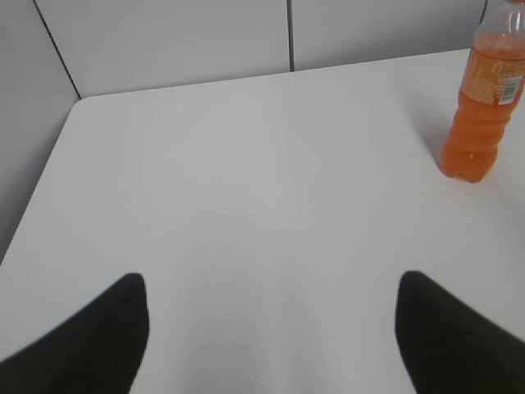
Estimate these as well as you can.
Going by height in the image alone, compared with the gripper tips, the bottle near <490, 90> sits higher.
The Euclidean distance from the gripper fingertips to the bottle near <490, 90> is 399 mm.
